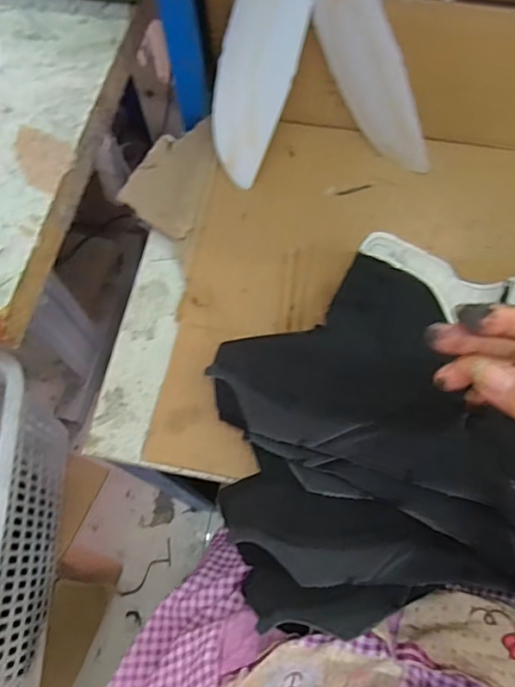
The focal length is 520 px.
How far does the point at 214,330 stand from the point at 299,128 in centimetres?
25.5

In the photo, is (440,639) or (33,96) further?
(33,96)

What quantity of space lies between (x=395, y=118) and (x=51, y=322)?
698 mm

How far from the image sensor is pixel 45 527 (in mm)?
674

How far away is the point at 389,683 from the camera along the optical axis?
0.346 meters

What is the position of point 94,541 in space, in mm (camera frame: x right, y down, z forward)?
(-345, 420, 1085)

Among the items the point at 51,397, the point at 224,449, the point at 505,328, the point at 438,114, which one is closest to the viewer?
the point at 505,328

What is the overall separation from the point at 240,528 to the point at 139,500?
74.7cm

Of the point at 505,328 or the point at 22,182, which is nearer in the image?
the point at 505,328

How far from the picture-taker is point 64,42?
574mm

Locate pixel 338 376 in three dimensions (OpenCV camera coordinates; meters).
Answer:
(0.063, 0.026, 0.396)

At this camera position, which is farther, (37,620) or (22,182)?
(37,620)

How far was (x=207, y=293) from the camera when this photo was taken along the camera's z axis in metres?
0.500

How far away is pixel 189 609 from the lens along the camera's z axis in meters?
0.477

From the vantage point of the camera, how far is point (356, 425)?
37.1cm

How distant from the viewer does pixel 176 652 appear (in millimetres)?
428

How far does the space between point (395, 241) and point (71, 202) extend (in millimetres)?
319

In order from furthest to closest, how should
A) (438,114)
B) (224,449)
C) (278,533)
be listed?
(438,114)
(224,449)
(278,533)

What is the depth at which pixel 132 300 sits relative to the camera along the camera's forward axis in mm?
509

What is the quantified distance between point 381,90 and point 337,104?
0.068 m

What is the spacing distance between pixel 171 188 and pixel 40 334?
0.518 m

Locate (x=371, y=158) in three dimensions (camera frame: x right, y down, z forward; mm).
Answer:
(122, -197, 552)

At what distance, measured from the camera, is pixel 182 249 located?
0.523m
